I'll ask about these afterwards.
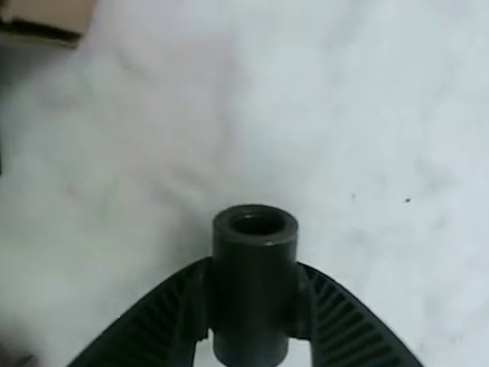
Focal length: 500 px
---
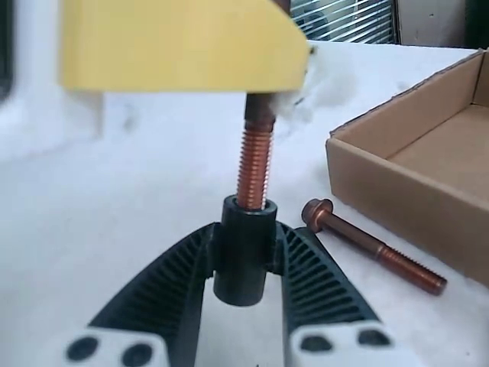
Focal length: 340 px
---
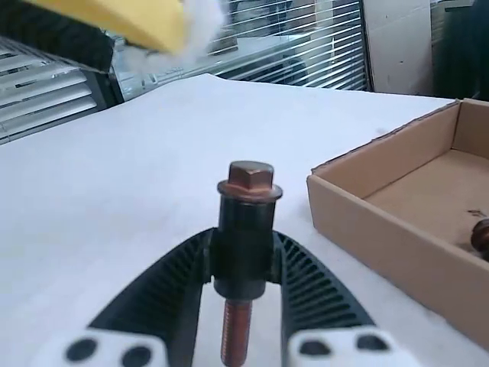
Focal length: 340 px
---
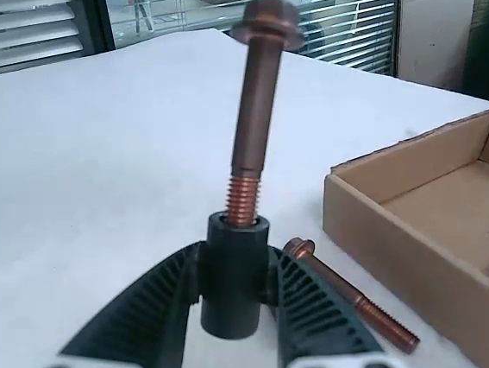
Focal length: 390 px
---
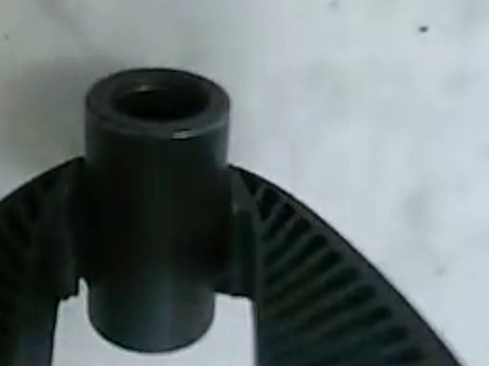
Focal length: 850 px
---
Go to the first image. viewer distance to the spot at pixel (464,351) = 5.0 inches
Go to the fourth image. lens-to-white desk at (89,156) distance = 12.0 inches
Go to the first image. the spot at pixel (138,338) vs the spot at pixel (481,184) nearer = the spot at pixel (138,338)
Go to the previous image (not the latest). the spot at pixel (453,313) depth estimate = 6.2 inches
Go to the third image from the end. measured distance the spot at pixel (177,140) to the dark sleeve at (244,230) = 12.0 inches
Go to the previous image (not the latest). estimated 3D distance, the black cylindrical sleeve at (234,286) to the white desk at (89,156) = 9.0 inches
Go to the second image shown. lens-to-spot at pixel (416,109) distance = 9.4 inches
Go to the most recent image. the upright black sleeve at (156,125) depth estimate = 4.2 inches
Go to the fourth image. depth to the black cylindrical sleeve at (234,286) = 4.5 inches
